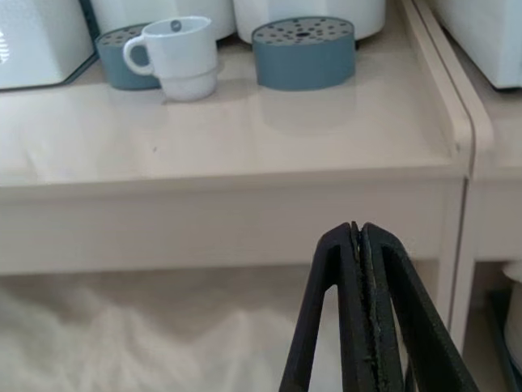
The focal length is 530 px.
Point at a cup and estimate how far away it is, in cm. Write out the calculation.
Pixel: (178, 56)
Edge pixels: (127, 65), (217, 55)
Size in the image = √((217 − 127)² + (65 − 55)²) = 91 px
Physical size ≈ 9.6 cm
Distance = focal length × physical size ÷ size in the image = 530 × 9.6 ÷ 91 = 55.9 cm
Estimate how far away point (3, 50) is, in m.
0.627
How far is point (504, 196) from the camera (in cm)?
44.6
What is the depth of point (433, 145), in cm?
45.2
